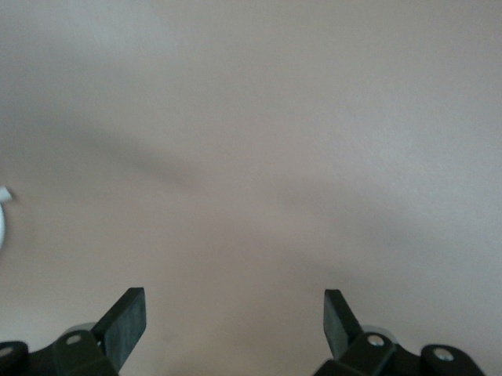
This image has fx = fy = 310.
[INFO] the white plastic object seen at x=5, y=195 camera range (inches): 13.7
